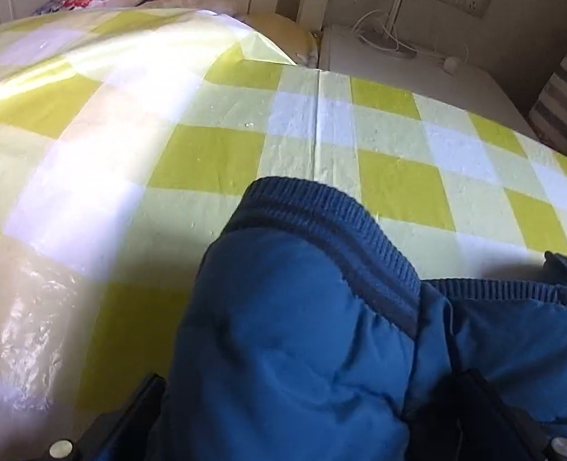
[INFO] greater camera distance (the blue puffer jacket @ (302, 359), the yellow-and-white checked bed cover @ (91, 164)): The yellow-and-white checked bed cover.
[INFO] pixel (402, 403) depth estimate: 94 mm.
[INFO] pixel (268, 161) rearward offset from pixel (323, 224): 89 mm.
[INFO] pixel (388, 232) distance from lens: 167 mm.
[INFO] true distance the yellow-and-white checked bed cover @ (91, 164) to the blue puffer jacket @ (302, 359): 135 mm.
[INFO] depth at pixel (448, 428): 91 mm.
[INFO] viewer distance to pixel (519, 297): 109 mm.
